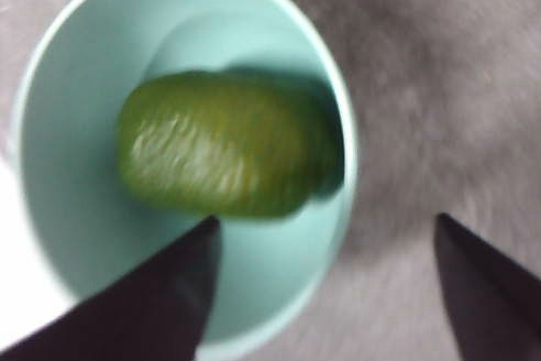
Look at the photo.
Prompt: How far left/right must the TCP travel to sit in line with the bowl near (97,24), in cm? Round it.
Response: The horizontal offset in the image from the tool tip to the bowl near (97,24) is 8cm to the left.

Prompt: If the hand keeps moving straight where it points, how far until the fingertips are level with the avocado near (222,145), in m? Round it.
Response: Measured along the approach axis, the fingertips are short of the avocado near (222,145) by 0.03m.

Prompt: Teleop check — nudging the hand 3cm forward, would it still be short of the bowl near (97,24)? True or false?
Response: True.

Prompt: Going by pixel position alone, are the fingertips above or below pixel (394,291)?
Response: In the 2D image, the fingertips are above pixel (394,291).

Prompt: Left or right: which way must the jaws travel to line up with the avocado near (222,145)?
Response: Relative to the gripper, the avocado near (222,145) is on the left.

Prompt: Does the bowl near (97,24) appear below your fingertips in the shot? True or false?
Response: False.

